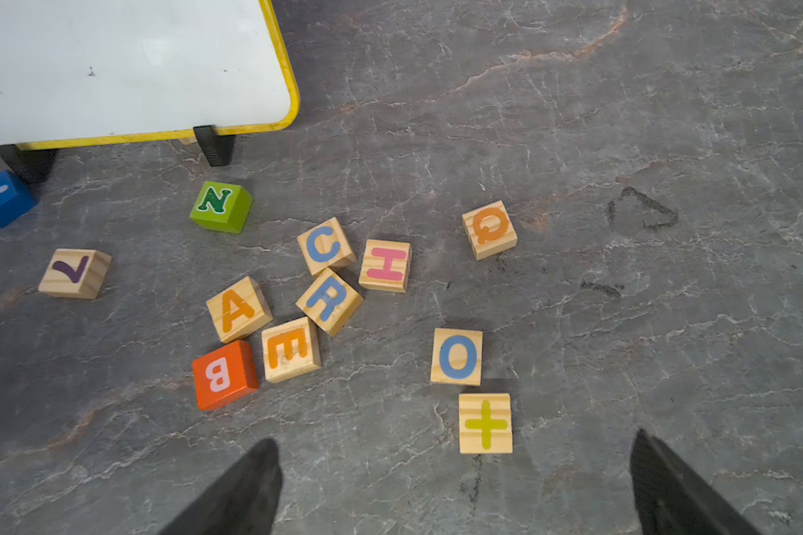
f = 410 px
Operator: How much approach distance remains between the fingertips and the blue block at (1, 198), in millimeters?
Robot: roughly 217 millimeters
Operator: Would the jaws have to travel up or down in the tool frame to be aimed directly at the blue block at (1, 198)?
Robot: down
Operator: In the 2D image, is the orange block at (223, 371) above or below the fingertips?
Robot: above
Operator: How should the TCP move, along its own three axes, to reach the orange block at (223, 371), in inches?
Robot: left: 5.6 inches; down: 3.7 inches; forward: 4.8 inches
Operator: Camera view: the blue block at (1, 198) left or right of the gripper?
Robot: left
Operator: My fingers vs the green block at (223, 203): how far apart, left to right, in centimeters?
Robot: left: 16.6 centimeters
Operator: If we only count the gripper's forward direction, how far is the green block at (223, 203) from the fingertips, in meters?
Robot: roughly 0.204 meters
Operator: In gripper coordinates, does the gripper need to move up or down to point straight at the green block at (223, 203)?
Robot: down
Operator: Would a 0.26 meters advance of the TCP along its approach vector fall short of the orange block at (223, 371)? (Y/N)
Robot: N
